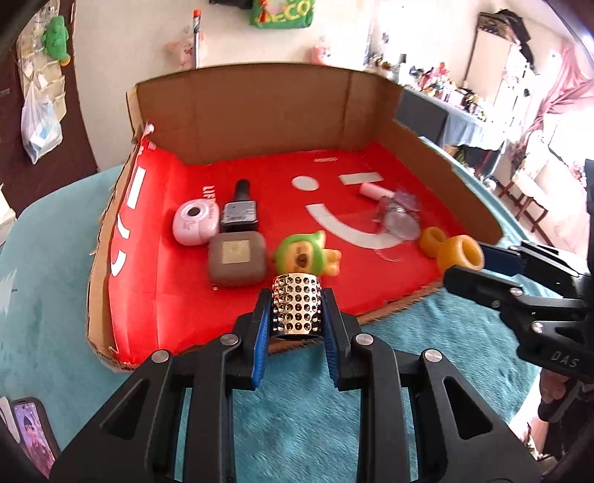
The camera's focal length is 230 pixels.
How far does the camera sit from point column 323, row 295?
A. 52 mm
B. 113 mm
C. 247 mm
B. 113 mm
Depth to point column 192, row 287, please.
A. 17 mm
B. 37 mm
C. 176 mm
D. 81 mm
C. 176 mm
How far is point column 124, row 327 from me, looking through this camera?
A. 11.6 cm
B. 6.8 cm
A. 11.6 cm
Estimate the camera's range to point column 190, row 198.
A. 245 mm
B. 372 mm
A. 245 mm
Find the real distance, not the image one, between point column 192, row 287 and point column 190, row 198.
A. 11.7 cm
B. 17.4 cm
A. 11.7 cm
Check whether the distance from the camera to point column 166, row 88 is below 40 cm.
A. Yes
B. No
A. Yes
